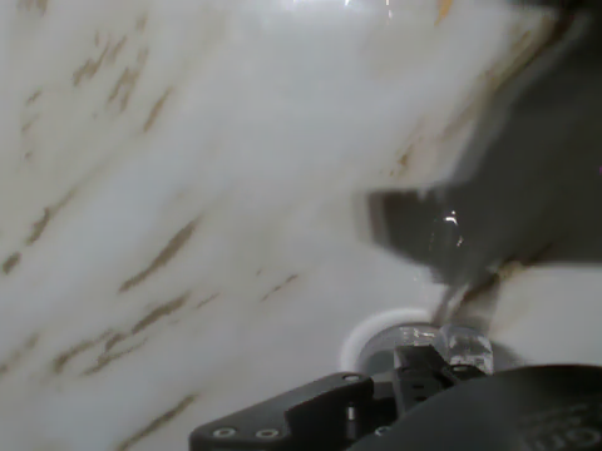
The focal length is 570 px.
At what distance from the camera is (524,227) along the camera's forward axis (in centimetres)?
28.0

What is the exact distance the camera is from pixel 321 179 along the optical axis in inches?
11.25

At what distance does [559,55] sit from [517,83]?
20 millimetres

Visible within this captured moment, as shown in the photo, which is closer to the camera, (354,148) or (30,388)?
(354,148)

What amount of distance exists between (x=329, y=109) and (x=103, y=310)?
184 mm

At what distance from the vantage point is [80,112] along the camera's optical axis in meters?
0.290

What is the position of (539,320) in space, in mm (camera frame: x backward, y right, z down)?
(-302, 129, 51)

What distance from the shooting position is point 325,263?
30.6 centimetres

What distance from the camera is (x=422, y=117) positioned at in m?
0.265

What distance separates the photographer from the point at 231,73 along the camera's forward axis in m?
0.270

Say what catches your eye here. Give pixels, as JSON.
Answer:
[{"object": "glass mug", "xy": [468, 347]}]

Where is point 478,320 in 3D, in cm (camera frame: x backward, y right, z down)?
(-30.8, 9.7, 5.2)

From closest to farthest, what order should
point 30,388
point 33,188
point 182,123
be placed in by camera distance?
point 182,123 → point 33,188 → point 30,388

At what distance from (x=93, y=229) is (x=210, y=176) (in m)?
0.078

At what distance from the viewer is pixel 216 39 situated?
26.5cm

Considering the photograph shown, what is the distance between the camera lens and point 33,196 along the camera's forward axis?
0.316 metres

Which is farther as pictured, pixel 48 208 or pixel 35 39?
pixel 48 208

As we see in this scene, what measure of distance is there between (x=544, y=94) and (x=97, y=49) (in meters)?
0.209
